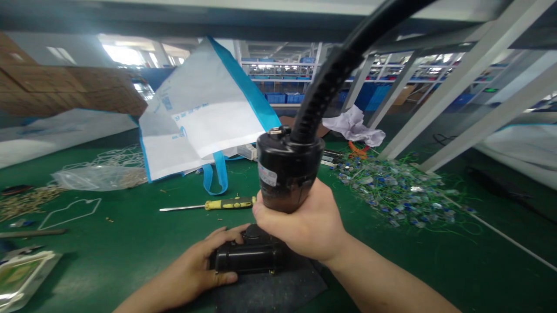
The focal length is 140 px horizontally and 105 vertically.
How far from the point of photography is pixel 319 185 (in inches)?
4.65

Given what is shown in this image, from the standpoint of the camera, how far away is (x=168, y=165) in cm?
42.4

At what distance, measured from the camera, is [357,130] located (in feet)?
2.221

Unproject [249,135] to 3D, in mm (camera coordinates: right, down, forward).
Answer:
(-64, -81, 388)

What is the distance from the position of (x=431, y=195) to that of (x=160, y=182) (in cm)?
72.0

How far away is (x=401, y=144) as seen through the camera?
0.399 metres

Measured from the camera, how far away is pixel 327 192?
117mm

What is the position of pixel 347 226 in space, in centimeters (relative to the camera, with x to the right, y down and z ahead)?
(16.2, 20.1, 29.6)

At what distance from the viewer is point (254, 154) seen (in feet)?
1.552

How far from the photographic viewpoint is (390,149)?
42.2cm

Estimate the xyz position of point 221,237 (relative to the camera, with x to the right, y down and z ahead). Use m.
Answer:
(-0.072, 0.154, 0.197)

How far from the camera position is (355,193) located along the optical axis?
37.3 cm

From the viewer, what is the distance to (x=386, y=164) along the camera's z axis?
1.314 ft
